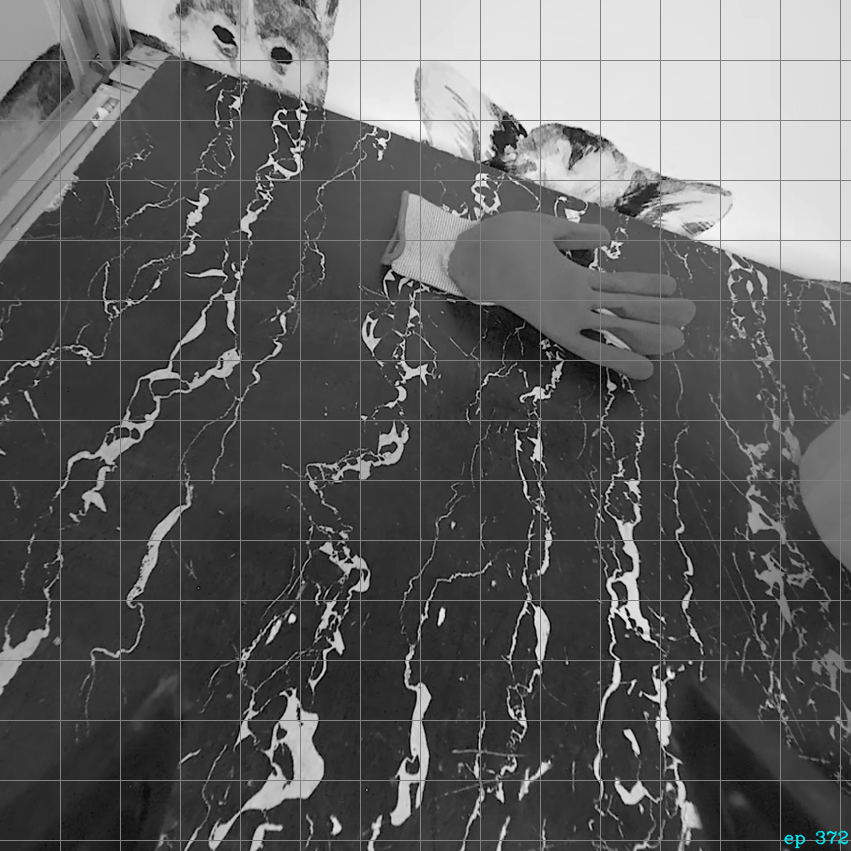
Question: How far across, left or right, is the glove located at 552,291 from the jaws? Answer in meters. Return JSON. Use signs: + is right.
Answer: {"right_m": 0.08}

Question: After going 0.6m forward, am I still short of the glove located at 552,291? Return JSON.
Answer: {"estimate": false}

